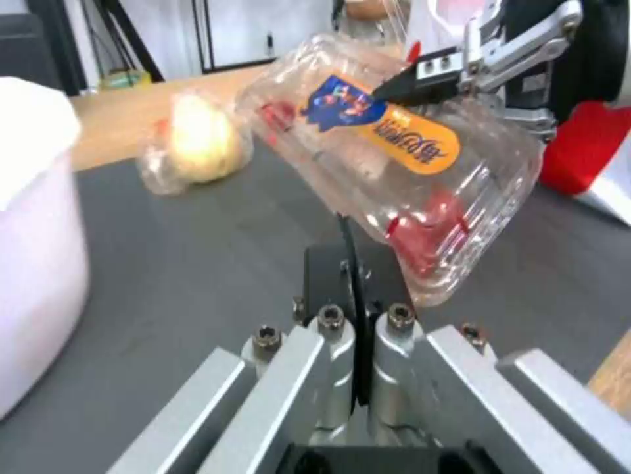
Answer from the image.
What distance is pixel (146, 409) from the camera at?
From where the picture was taken, pixel (146, 409) is about 17.1 cm away.
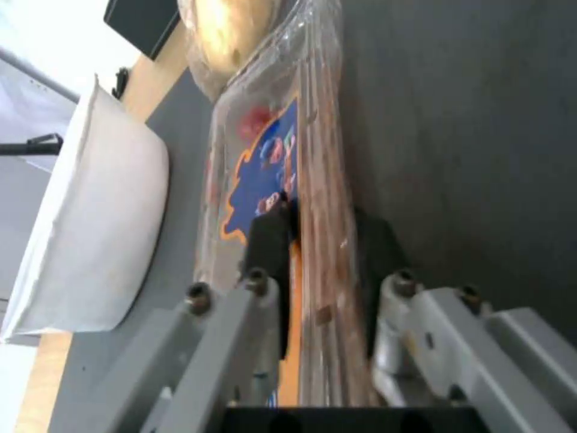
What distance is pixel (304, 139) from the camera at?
From where the picture was taken, pixel (304, 139) is about 15.1 cm away.
